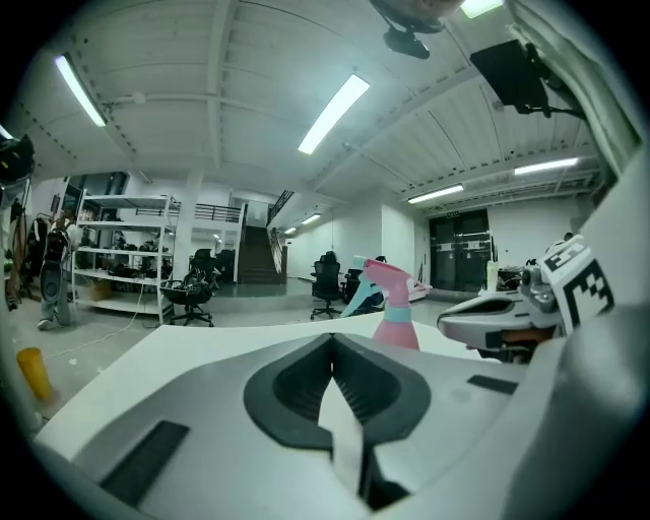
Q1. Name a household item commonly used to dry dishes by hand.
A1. A dish towel

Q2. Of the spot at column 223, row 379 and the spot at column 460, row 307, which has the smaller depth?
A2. the spot at column 223, row 379

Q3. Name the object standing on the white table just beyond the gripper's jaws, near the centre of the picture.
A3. A pink spray bottle

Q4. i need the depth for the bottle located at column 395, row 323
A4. ~14.8 cm

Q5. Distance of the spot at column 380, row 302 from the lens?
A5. ~262.8 cm

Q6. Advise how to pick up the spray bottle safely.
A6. Grip it around the body or neck, keep it upright, and avoid squeezing the trigger.

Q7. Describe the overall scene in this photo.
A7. This is a wide fisheye view of a large white indoor workspace with long ceiling lights, shelving, office chairs and a staircase in the background. A gripper with dark jaws fills the foreground, and a spray bottle stands on a white table just beyond it.

